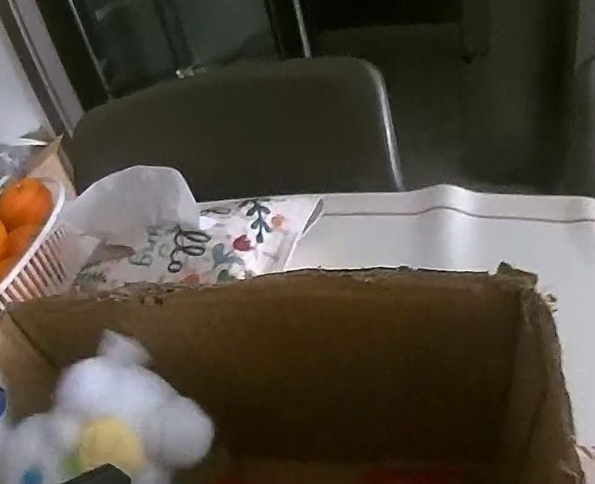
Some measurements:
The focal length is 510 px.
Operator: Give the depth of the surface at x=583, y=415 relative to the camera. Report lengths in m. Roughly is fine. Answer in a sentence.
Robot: The range from the camera to the surface at x=583, y=415 is 0.26 m.
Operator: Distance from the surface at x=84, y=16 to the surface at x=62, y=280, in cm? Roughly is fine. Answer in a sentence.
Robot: Between the surface at x=62, y=280 and the surface at x=84, y=16, the distance is 127 cm.
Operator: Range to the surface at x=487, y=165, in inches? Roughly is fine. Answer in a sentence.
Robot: The estimated depth of the surface at x=487, y=165 from the camera is 62 in.
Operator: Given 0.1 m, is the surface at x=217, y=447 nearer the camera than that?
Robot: No.
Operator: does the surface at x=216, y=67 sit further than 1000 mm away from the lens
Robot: Yes.
